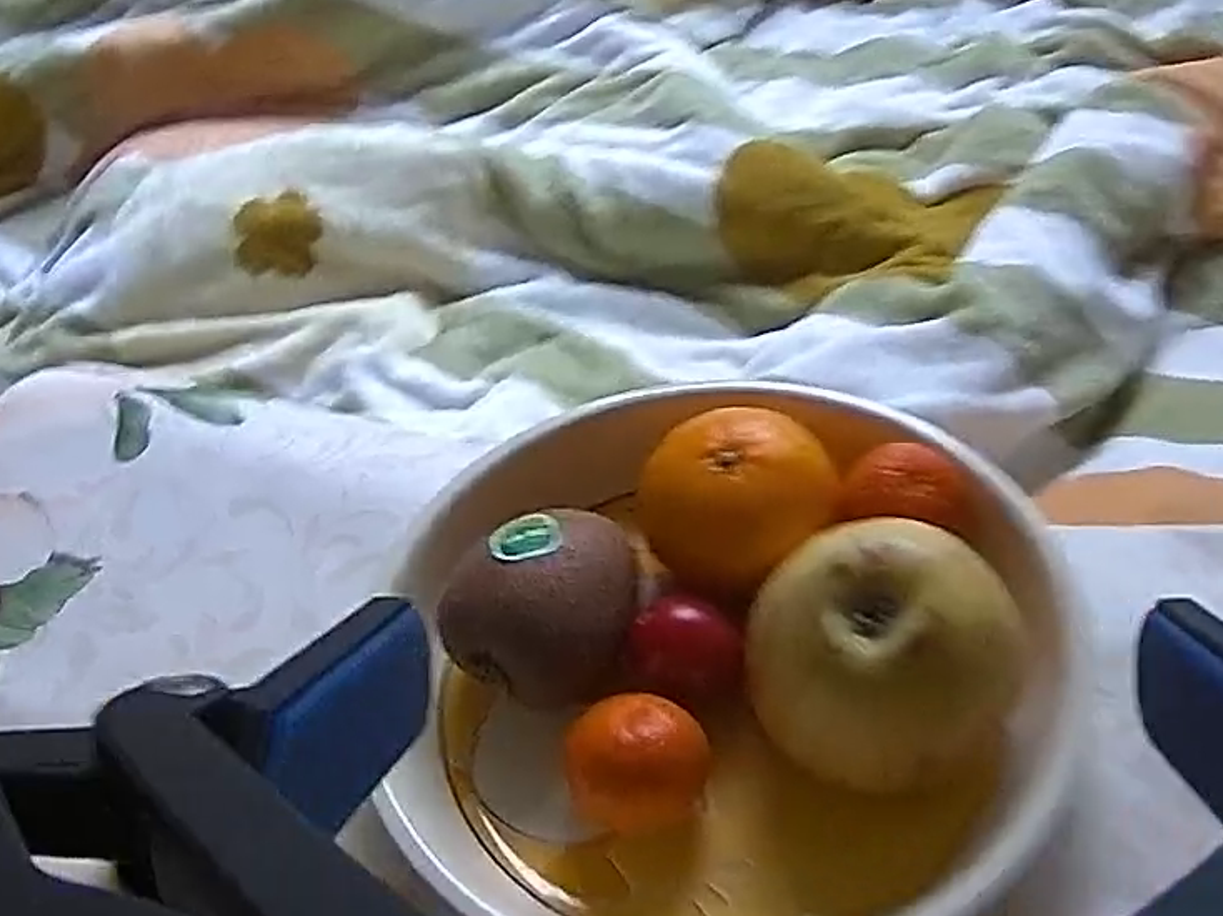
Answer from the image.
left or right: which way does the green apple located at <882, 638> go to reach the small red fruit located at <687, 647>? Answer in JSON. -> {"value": "left"}
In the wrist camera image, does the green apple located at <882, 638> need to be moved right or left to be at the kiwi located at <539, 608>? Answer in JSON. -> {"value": "left"}
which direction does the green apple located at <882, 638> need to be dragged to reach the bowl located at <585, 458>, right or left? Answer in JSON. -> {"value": "left"}
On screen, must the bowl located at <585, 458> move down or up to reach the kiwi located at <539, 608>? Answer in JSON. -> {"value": "down"}
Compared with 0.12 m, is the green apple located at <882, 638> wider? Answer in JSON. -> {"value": false}
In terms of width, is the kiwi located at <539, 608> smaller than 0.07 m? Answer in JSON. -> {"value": true}
